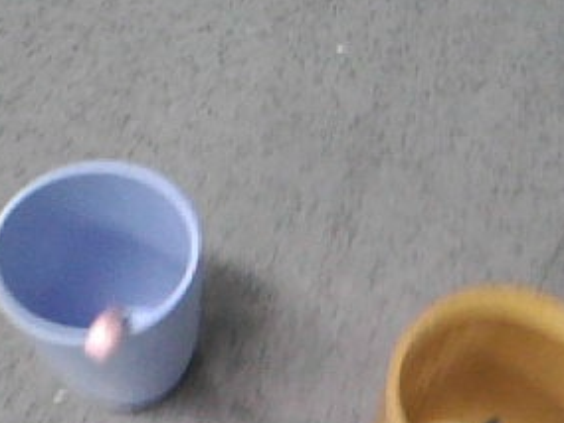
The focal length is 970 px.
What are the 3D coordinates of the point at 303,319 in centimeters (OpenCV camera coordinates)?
(1.0, 5.2, 46.4)

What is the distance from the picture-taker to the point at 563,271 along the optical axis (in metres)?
0.48

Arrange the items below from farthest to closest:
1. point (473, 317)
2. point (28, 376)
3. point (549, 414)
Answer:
point (28, 376), point (549, 414), point (473, 317)

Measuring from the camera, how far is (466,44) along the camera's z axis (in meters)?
0.56

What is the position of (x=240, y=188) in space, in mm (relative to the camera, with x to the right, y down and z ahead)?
(-21, -12, 504)

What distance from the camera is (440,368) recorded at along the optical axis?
36.4 cm

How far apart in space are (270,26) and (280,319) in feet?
0.61

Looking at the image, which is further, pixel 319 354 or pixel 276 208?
pixel 276 208

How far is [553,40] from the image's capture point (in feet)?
1.84

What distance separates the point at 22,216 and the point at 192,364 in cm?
11.8

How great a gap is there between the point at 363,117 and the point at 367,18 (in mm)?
71

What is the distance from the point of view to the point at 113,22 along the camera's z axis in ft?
1.85

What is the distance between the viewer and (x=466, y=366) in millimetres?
369

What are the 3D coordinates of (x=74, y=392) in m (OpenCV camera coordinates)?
(-0.095, 0.083, 0.442)

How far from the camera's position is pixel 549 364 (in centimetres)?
34.4

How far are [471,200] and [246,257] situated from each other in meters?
0.12

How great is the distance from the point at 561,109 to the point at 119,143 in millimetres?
239

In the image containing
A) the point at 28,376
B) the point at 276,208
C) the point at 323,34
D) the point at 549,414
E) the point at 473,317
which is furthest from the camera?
the point at 323,34

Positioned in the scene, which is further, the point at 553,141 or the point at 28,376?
the point at 553,141

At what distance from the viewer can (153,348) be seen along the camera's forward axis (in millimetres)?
367

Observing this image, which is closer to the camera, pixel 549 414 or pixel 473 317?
pixel 473 317

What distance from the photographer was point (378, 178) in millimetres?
510

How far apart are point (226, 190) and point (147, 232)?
103mm
